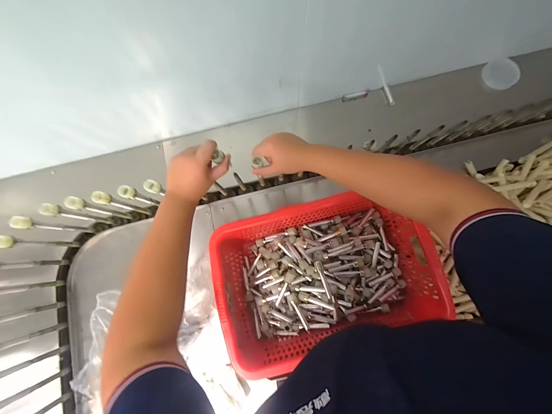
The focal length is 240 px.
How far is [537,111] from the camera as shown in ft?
1.832

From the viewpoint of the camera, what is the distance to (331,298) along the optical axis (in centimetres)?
63.7

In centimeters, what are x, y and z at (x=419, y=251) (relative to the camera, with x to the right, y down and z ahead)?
(36.2, 11.1, 61.4)

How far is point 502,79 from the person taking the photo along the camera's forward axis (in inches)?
26.72

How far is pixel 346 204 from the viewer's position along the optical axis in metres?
0.669

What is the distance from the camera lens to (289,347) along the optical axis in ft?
1.976

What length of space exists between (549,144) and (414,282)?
0.507 metres

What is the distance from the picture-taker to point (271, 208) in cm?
74.9

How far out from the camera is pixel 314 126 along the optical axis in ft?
2.418

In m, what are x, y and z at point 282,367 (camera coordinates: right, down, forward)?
(0.013, 0.358, 0.543)

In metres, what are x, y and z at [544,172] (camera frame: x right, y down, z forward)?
(0.655, -0.084, 0.593)

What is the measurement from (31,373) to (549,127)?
1.543m

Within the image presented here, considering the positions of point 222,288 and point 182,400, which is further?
point 222,288

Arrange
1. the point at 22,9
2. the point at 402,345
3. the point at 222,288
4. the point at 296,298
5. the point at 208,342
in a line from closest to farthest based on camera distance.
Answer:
the point at 402,345, the point at 222,288, the point at 296,298, the point at 208,342, the point at 22,9

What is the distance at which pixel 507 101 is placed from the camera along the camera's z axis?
631 mm

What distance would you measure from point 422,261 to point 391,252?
106 mm

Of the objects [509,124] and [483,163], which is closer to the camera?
[509,124]

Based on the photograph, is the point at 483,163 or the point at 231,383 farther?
the point at 483,163

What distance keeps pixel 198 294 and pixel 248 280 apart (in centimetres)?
16.8

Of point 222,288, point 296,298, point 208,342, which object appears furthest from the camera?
point 208,342

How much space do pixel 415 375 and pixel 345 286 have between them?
445 mm

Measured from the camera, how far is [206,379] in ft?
2.226

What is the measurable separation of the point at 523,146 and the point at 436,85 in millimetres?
302
